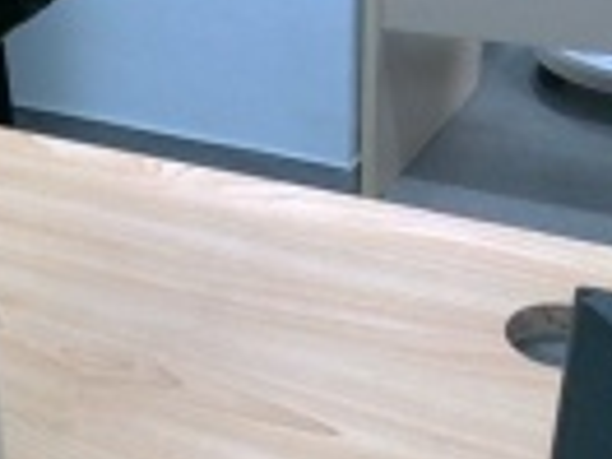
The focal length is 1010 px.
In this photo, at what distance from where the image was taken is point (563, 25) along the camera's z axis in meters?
1.533

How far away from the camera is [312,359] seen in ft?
1.436

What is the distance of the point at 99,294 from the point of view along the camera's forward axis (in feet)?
1.583

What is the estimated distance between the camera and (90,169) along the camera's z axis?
606 mm

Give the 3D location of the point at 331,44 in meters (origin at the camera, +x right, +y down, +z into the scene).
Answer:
(0.034, -0.298, 1.669)

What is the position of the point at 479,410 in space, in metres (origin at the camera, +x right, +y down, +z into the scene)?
(0.068, 0.072, 0.409)

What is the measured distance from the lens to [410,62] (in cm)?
181.1

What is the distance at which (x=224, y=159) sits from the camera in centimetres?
186.0

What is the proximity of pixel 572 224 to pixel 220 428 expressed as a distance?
1.396 m

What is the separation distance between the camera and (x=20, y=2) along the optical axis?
16.9cm

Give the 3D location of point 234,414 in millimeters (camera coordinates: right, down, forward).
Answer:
(-30, 75, 404)

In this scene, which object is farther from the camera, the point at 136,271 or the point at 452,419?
the point at 136,271

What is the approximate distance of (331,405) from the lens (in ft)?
1.348

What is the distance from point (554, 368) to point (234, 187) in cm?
22.4

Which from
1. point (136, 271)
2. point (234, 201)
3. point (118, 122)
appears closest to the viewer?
point (136, 271)

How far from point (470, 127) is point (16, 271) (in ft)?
5.328

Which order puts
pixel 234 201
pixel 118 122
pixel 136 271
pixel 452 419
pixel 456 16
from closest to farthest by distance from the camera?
pixel 452 419 → pixel 136 271 → pixel 234 201 → pixel 456 16 → pixel 118 122

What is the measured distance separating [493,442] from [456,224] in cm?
17.0

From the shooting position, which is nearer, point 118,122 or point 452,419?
point 452,419

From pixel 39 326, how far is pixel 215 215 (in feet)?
0.431

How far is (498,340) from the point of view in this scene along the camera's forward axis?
0.449m

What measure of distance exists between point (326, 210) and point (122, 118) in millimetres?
1446

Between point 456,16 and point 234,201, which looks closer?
point 234,201
